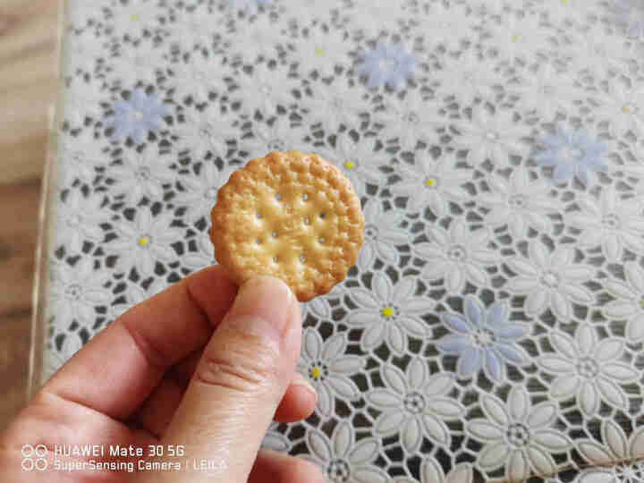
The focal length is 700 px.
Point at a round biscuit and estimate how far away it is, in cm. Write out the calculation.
Location: (289, 223)
Edge pixels: (214, 207), (362, 241)
Size in the image = sqrt((362 - 214)**2 + (241 - 207)**2) = 152 px
True size ~ 4.1 cm
Distance from the camera = focal length * true size / size in the image = 700 * 4.1 / 152 = 18.9 cm
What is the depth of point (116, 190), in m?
0.236
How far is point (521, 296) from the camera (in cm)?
21.5
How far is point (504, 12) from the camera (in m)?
0.268
